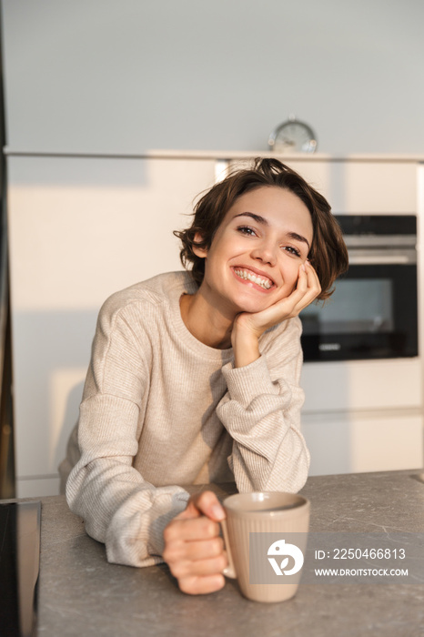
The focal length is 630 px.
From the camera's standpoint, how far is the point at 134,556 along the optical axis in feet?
2.50

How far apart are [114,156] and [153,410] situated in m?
1.44

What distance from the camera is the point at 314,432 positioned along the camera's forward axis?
2594 mm

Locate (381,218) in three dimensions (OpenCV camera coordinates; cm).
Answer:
(73, -43, 270)

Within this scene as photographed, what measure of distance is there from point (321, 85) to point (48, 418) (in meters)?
2.00

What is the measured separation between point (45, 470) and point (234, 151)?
1533mm

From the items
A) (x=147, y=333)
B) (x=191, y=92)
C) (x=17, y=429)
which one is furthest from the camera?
(x=191, y=92)

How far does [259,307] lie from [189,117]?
1790 millimetres

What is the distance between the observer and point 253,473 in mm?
1105

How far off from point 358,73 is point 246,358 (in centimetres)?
234

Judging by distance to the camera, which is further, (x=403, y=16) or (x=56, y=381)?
(x=403, y=16)

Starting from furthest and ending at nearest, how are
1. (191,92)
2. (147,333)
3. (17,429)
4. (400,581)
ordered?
(191,92) → (17,429) → (147,333) → (400,581)

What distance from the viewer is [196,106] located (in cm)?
288

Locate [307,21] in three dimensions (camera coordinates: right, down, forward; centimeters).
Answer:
(45, -142, 300)

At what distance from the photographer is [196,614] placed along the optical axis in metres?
0.62

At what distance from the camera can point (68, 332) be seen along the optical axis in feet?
7.96

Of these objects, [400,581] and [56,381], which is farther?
[56,381]

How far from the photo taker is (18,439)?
2383 mm

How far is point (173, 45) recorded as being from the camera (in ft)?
9.36

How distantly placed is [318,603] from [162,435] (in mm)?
733

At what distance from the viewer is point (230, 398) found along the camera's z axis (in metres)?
1.19

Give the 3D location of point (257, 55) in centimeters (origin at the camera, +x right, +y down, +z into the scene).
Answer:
(22, -124, 296)

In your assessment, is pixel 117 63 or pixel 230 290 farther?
pixel 117 63
